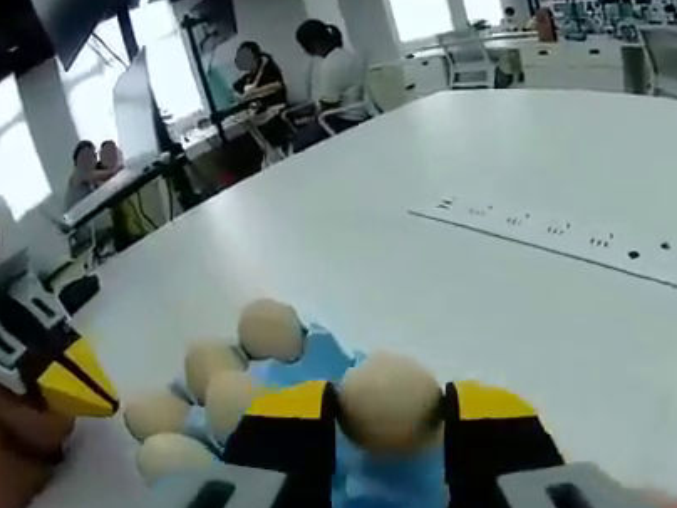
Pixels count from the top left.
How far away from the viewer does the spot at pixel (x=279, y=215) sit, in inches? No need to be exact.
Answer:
19 inches, roughly.
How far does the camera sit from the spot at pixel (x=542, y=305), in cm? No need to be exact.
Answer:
Its depth is about 20 centimeters.
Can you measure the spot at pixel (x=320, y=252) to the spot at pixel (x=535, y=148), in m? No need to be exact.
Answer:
Estimated: 0.32 meters.
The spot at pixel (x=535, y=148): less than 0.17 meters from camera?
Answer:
no
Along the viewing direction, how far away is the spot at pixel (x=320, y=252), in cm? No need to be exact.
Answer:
The camera is 36 centimeters from the spot at pixel (x=320, y=252).
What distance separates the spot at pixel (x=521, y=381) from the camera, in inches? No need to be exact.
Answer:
Approximately 7 inches.
